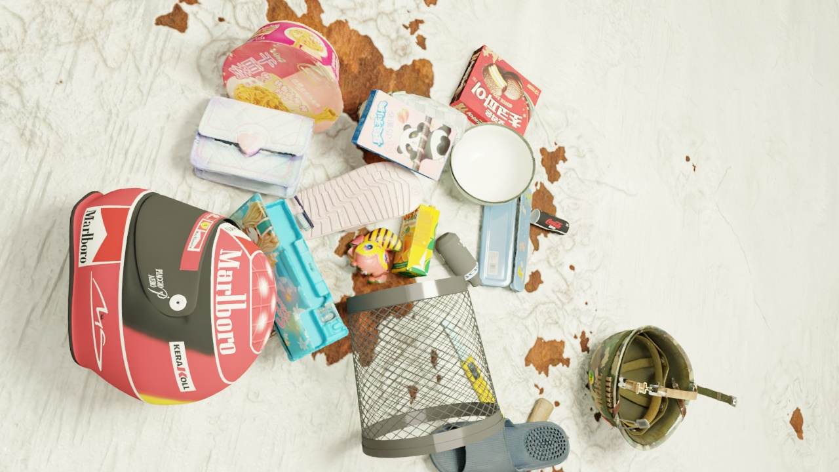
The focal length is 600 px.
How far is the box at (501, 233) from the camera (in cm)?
113.2
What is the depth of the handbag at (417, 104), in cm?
102.1
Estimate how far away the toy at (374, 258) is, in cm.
99.2
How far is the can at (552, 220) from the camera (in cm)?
119.1
